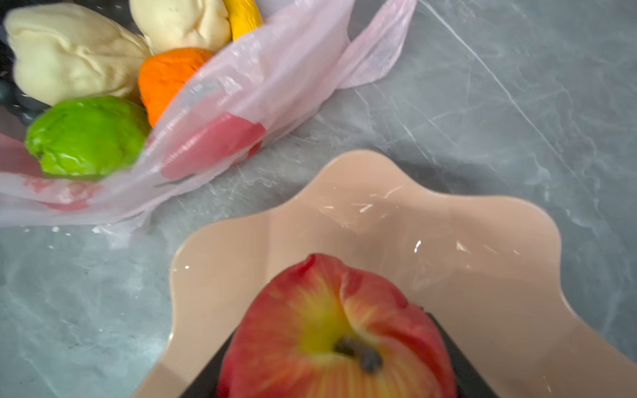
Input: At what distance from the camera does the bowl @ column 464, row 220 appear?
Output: 5.5 in
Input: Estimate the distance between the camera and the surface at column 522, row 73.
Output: 8.1 in
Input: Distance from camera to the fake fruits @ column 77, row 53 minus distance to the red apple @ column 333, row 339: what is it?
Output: 4.0 in
